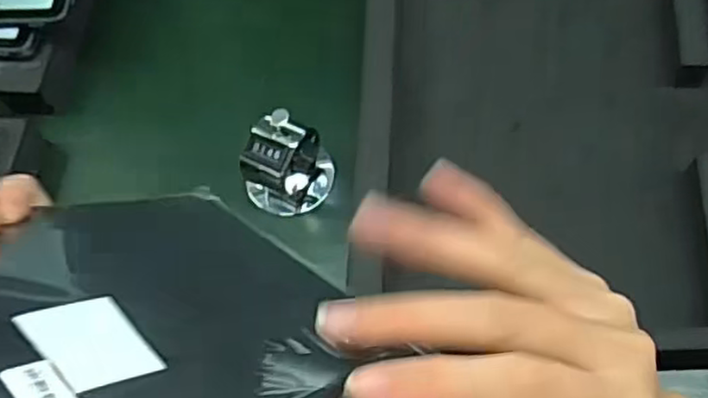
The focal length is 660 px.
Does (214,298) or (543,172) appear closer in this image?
(214,298)

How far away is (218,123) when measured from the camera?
46.3cm

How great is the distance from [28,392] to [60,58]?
0.352 meters

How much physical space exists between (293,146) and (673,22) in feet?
0.870

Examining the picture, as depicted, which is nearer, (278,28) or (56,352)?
(56,352)

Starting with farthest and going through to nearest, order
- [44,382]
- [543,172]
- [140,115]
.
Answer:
[140,115] → [543,172] → [44,382]

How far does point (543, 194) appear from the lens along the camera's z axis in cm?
39.4

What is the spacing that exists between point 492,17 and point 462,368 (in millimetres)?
334

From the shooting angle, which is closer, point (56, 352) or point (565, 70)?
point (56, 352)

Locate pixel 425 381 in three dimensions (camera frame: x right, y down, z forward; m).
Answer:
(0.019, 0.047, 0.171)

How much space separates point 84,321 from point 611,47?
14.12 inches

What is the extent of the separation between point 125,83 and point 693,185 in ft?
1.228

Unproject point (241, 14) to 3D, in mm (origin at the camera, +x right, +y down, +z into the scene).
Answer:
(-76, -132, 500)

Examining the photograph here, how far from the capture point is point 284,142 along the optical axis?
1.310 ft

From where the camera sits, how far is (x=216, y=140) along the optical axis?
0.455m

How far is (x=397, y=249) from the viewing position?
0.207 meters

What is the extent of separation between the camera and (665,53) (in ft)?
1.358

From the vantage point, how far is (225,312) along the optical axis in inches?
9.13

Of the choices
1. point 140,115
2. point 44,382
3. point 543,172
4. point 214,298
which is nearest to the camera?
point 44,382

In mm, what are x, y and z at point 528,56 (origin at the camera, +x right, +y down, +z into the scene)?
(118, -96, 432)

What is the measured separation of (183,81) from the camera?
18.97 inches

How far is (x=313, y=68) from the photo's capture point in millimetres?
467

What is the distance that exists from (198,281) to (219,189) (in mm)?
186
